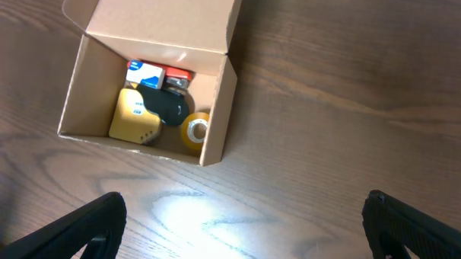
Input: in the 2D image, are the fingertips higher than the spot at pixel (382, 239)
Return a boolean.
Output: True.
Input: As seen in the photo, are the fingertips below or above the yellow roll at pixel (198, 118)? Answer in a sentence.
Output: In the photo, the fingertips are below the yellow roll at pixel (198, 118).
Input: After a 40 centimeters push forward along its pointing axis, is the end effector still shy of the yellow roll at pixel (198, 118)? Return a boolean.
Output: false
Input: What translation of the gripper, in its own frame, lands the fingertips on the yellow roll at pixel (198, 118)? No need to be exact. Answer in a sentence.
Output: Shift 6 centimeters to the left, 8 centimeters down and 26 centimeters forward.
